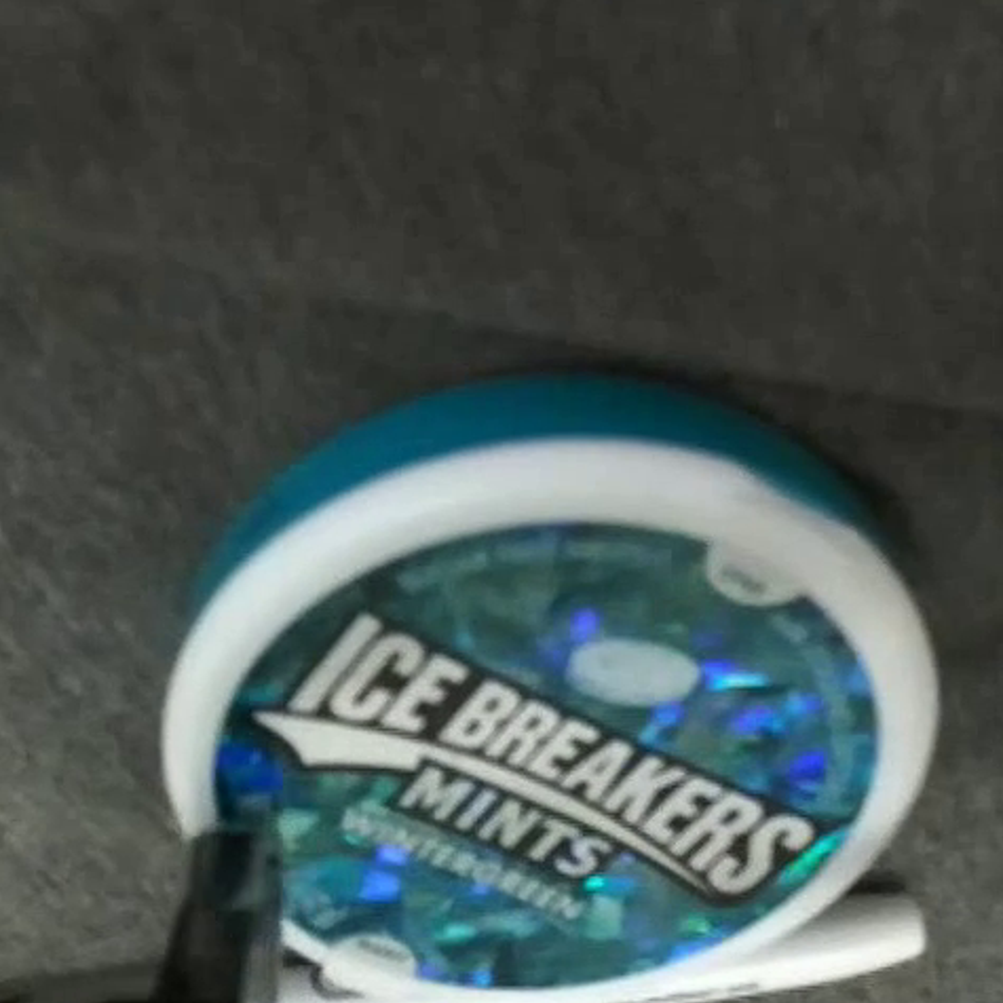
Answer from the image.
Straight-line distance, the white pen at x=585, y=999 to the round mint tin at x=543, y=742?

4.5 cm.

I want to know how far the round mint tin is from the camera.

15.7 cm.

What gripper opening do I need for the round mint tin?

7.6 cm.

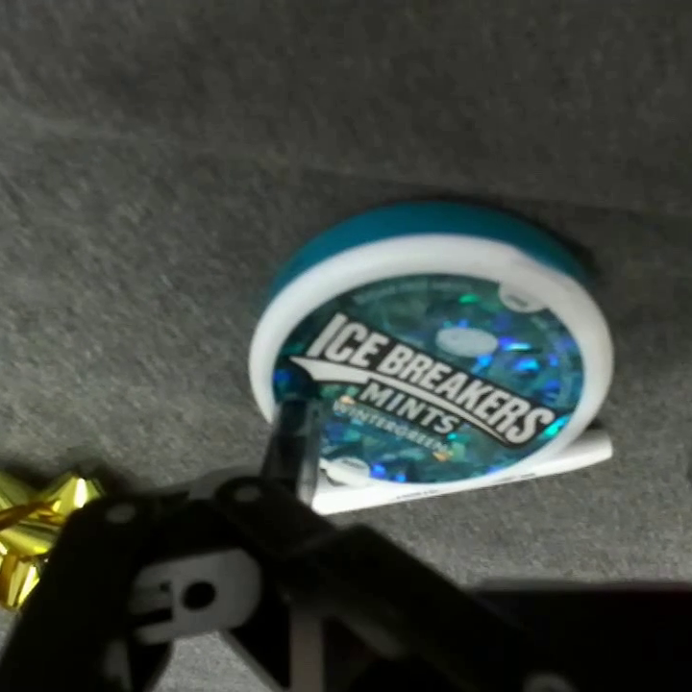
Straight-line distance, the white marker at x=457, y=487 to the gold bow at x=25, y=542?

12.0 cm.

I want to know how far the round white-and-blue mint tin is from the camera.

14.5 cm.

What gripper opening do I need for the round white-and-blue mint tin?

7.6 cm.

